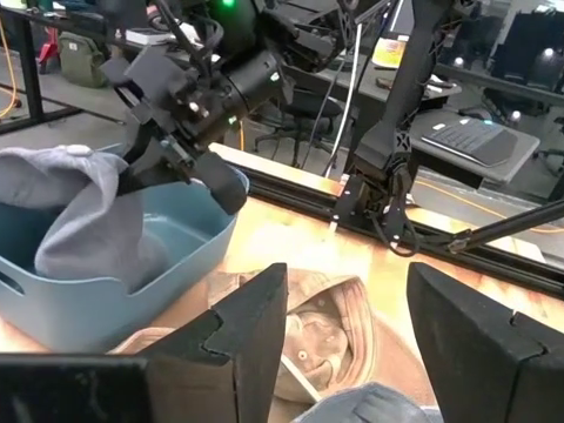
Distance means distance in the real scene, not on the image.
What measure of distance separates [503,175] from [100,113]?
3.176 m

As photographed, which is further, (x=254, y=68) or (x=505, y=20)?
(x=505, y=20)

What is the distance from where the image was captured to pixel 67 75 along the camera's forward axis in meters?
3.664

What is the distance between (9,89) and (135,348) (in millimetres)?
3823

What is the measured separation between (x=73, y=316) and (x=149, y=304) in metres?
0.071

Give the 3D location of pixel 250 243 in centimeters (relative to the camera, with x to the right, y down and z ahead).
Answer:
(-4.6, 4.9, 58.1)

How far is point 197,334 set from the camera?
6.5 cm

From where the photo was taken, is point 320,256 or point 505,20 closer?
point 320,256

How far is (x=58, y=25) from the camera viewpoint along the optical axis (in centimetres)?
206.8

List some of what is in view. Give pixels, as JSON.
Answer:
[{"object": "bin", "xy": [179, 252]}]

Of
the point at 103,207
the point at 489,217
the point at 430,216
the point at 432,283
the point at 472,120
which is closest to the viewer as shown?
the point at 432,283

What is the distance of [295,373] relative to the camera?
317mm

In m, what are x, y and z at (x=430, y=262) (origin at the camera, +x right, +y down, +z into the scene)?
(0.249, 0.086, 0.621)

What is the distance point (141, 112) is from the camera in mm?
348

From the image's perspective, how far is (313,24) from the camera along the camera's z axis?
37.6 centimetres

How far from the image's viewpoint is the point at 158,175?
35.8cm

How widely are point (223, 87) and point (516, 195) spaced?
3.552 metres

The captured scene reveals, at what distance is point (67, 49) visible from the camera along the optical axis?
353.0cm
